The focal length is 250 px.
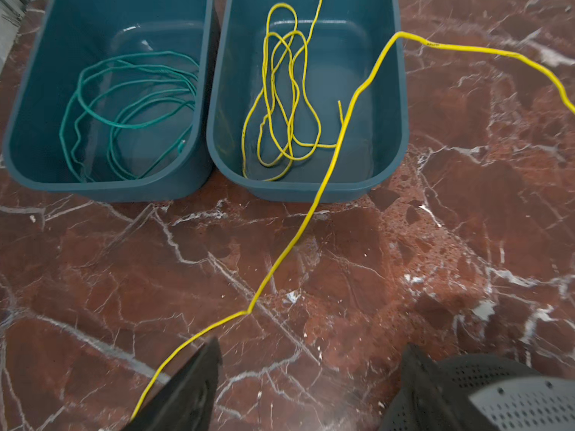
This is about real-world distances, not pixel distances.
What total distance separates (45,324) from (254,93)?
0.955ft

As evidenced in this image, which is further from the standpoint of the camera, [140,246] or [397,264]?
[140,246]

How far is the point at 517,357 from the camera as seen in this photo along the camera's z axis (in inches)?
8.00

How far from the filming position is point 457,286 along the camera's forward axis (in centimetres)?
22.3

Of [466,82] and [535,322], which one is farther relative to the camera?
[466,82]

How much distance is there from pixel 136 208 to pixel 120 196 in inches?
1.73

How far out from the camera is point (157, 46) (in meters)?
0.33

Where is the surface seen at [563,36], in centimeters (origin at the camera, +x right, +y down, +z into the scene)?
(33.5, -20.3, 27.9)

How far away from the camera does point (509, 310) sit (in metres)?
0.21

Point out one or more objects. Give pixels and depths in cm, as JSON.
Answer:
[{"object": "teal bins", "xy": [104, 186], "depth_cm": 21.1}]

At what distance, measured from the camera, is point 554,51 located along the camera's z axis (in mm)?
275

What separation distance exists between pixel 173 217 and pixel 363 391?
234mm

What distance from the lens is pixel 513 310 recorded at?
21.2 cm

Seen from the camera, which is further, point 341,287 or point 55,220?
point 55,220

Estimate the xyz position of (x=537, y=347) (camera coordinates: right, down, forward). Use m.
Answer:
(0.217, 0.107, 0.203)

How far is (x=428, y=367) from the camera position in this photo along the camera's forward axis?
0.244ft

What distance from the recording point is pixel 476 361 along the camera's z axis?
0.20m

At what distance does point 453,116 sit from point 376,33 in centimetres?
12.0
